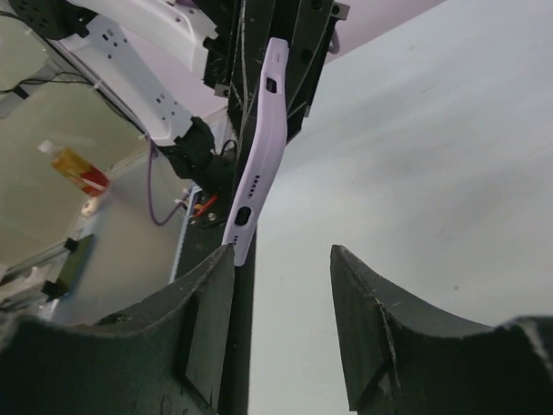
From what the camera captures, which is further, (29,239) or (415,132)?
(29,239)

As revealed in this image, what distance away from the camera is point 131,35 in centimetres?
79.0

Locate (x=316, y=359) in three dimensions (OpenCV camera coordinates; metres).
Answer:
(0.044, 0.167, 0.387)

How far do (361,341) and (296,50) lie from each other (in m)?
0.207

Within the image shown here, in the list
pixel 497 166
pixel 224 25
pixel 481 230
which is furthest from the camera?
pixel 497 166

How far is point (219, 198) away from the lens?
67.3 centimetres

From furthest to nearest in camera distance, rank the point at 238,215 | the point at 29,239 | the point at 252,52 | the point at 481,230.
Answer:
the point at 29,239 → the point at 481,230 → the point at 252,52 → the point at 238,215

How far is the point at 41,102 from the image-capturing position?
1200 millimetres

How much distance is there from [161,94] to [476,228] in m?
0.469

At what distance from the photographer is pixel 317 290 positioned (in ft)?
1.450

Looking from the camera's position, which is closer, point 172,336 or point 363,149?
point 172,336

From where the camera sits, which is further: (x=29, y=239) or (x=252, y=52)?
(x=29, y=239)

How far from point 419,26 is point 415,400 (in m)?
0.782

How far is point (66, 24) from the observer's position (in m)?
0.427

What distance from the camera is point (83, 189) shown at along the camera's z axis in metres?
0.999

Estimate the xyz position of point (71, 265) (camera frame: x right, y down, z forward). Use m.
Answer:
(-0.477, 0.134, 0.832)

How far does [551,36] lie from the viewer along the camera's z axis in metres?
0.490

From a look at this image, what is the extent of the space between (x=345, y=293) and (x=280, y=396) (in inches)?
12.84

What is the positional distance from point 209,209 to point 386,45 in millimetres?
480

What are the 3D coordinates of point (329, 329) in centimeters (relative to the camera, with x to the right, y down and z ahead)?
(6.0, 13.9, 40.1)

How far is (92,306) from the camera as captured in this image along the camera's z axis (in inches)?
27.16

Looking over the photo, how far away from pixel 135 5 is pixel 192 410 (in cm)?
41.8

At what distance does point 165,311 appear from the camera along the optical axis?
0.257 feet
